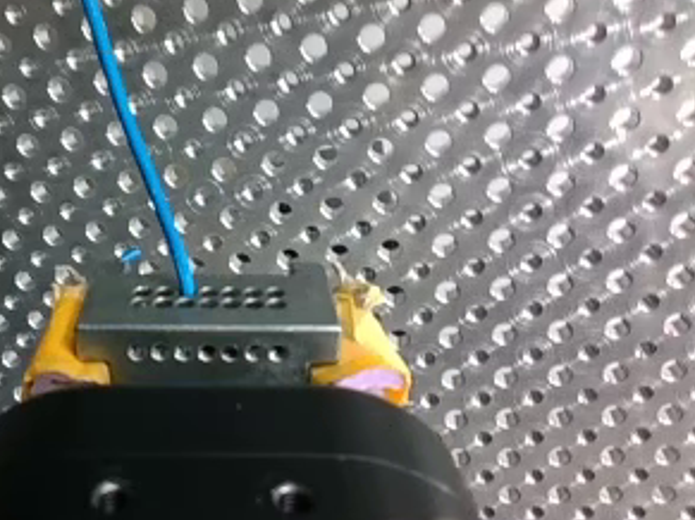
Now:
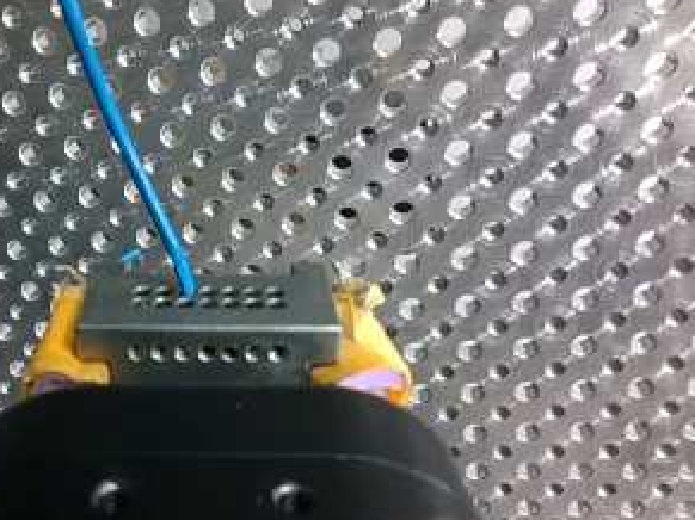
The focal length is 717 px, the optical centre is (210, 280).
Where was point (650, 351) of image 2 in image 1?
[567, 503]
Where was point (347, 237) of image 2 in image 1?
hidden
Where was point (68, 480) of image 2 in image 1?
on the gripper
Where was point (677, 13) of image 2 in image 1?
[573, 244]
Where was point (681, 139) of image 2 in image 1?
[582, 339]
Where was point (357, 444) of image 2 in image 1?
on the gripper
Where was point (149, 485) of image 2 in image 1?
on the gripper
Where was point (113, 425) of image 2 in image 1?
on the gripper
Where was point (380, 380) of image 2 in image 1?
on the gripper
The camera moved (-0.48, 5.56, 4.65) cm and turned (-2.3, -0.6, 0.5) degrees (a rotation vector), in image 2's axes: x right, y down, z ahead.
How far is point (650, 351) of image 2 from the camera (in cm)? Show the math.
Same point in image 1: (567, 503)
Lens distortion: small
Corrected for the turn = (567, 503) rotated by (2.3, 0.6, -0.5) degrees = (574, 470)
Disparity in y = 470 - 351 = 119 px
Pixels from centre = 470 - 280 = 190 px
Depth = (focal length · move down - pixels from centre · move ahead) / disparity = (717 · 5.56 - 190 · 4.65) / 119 = (3986.52 - 883.5) / 119 = 3103.02 / 119 = 26.1 cm
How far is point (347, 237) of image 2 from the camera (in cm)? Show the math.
Same point in image 1: hidden, so can't triangulate
Estimated depth ≈ 27.7 cm
